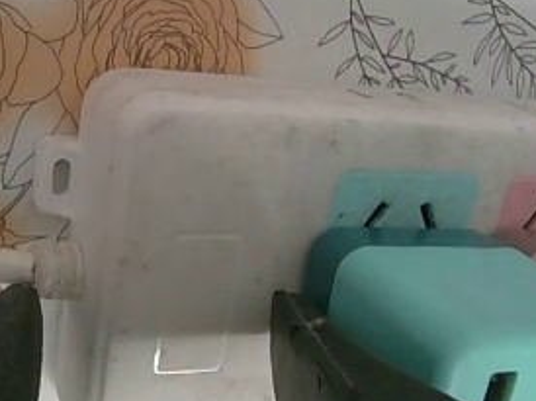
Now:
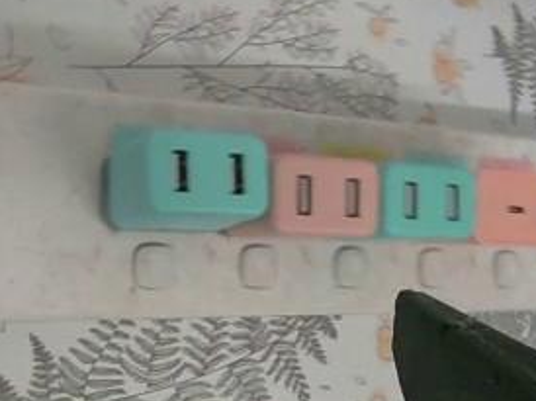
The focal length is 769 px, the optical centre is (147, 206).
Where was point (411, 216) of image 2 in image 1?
out of view
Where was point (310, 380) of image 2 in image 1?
out of view
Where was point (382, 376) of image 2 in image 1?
out of view
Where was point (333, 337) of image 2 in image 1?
out of view
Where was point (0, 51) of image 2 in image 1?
out of view
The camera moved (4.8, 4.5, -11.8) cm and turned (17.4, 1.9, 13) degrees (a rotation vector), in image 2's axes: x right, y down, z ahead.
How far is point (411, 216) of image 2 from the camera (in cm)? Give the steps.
Match in image 1: out of view, so can't triangulate
Depth by eye ≈ 25.5 cm
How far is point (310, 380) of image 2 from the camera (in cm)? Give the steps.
Match in image 1: out of view, so can't triangulate
Depth by eye ≈ 32.6 cm
